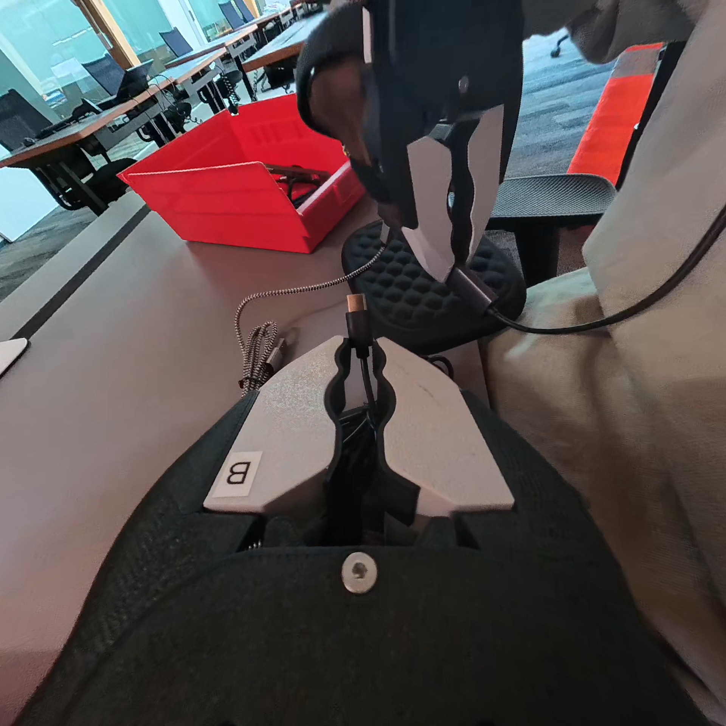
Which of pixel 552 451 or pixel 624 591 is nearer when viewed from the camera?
pixel 624 591

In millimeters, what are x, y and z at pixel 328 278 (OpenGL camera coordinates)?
(-36, 88, -314)

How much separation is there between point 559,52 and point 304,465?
4.035m

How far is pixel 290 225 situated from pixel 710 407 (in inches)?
12.93

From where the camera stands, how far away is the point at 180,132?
3232 mm

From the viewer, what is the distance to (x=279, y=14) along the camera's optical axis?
13.462 ft

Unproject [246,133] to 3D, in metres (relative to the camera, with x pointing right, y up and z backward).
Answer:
(-0.187, 0.369, -0.490)

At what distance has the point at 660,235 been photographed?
0.139 m

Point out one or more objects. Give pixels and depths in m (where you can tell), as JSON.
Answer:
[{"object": "black usb-c cable", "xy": [356, 322]}, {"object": "table", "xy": [137, 314], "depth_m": 0.375}, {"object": "red bin", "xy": [235, 204], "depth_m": 0.334}, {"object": "braided cable", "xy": [255, 345]}]

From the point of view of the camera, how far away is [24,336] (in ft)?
1.392

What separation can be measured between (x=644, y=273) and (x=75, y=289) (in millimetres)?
681

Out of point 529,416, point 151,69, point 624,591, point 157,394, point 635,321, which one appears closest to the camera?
point 624,591

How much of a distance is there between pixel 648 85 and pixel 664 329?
59.38 inches

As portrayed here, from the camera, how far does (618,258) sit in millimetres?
156

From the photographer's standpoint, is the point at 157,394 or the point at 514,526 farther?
the point at 157,394

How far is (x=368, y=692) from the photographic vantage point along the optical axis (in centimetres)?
3.8

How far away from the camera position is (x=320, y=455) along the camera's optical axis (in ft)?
0.257

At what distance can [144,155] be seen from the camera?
165.06 inches
